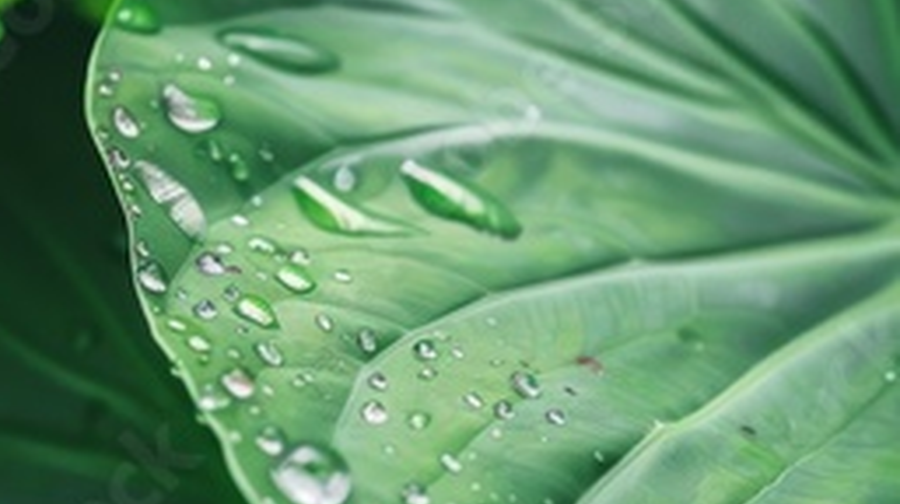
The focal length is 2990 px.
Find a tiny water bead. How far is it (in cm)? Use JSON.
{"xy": [278, 50], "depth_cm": 26.7}
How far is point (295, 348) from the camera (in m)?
0.230
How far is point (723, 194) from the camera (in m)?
0.272
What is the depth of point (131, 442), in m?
0.275
